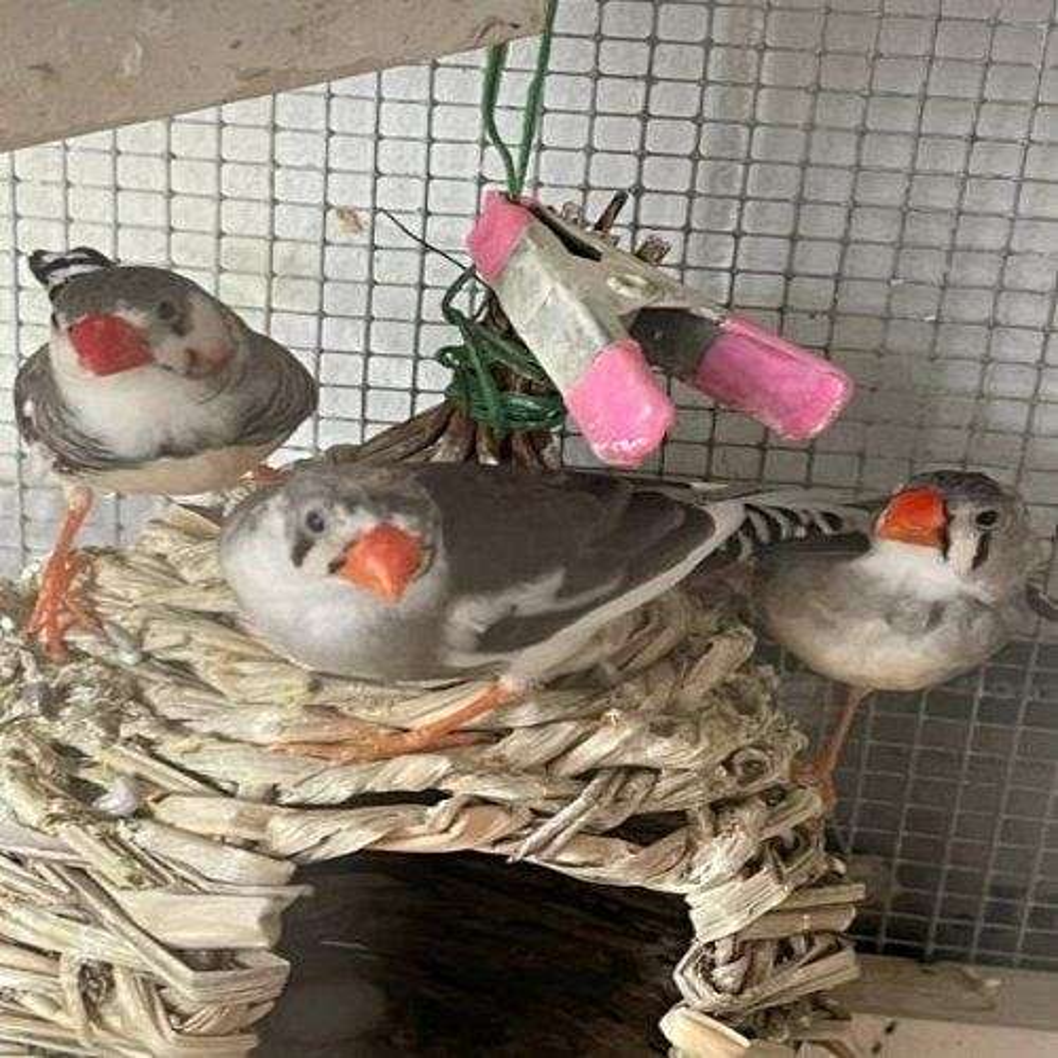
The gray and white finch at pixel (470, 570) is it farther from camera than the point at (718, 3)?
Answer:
No.
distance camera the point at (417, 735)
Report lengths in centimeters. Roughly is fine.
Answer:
38 centimeters.
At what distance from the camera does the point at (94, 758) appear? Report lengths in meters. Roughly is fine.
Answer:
0.38 meters.
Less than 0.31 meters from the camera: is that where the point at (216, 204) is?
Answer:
No.
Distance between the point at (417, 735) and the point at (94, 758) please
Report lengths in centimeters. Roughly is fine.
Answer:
5 centimeters.
